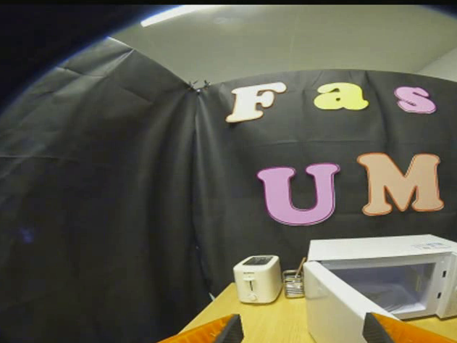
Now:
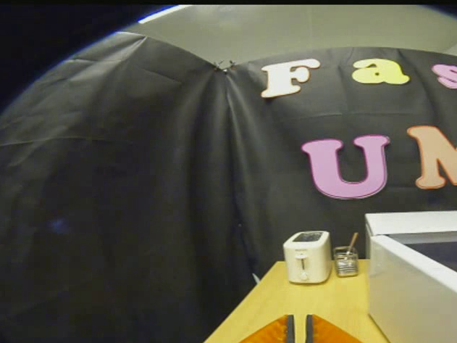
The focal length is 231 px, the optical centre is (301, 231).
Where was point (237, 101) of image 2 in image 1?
[203, 125]
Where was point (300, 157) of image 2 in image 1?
[255, 184]
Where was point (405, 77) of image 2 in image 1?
[364, 103]
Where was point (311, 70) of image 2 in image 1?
[276, 95]
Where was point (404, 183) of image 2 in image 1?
[352, 210]
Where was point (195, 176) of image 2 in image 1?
[157, 198]
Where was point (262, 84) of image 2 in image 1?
[229, 108]
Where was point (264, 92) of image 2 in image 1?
[229, 117]
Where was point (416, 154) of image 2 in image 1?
[365, 181]
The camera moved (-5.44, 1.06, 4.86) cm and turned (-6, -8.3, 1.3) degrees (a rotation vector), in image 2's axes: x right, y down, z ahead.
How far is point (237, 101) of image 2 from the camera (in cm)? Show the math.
Same point in image 1: (203, 125)
Lens distortion: too large to triangulate
Depth by eye ~ 76.5 cm
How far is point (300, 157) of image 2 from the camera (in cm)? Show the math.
Same point in image 1: (255, 184)
Lens distortion: too large to triangulate
Depth by eye ~ 79.9 cm
